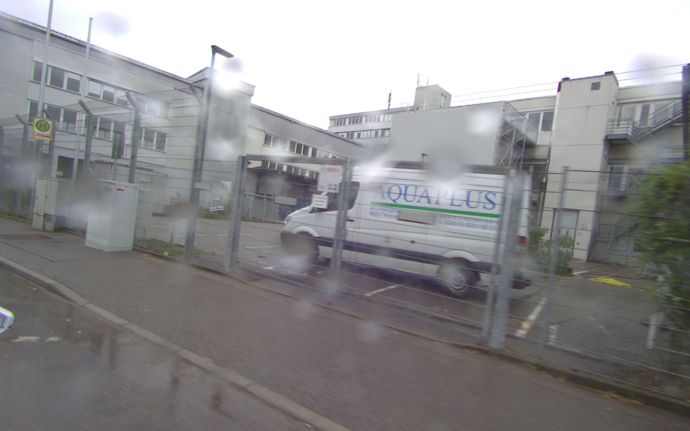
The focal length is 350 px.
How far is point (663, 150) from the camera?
3.90m

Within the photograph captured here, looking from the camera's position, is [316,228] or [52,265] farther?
[316,228]

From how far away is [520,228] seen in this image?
4060mm

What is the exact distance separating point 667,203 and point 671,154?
3.50 ft

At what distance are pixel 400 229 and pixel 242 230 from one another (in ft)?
10.7

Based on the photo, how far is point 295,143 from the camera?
51.1 m

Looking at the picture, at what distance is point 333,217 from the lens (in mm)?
8284

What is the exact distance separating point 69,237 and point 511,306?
36.0 ft

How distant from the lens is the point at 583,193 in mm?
23767

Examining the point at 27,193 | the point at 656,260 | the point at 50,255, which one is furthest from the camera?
the point at 27,193

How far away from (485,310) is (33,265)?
26.7 feet

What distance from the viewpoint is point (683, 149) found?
12.3 feet

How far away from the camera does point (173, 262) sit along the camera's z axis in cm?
739

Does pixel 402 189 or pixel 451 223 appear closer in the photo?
pixel 451 223

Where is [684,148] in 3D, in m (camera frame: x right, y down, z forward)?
(3.76, -0.82, 3.95)

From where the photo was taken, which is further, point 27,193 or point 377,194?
point 27,193

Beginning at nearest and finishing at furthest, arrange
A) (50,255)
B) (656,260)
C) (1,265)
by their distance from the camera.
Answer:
(656,260)
(1,265)
(50,255)

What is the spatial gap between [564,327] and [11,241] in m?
11.9

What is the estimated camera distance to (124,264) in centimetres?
695

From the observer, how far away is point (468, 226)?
707cm

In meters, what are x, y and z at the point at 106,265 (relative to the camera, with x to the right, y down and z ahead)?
(-4.49, 0.73, 6.64)

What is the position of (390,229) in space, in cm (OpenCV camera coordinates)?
(96, 9, 769)

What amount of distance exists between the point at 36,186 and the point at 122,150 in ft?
18.7
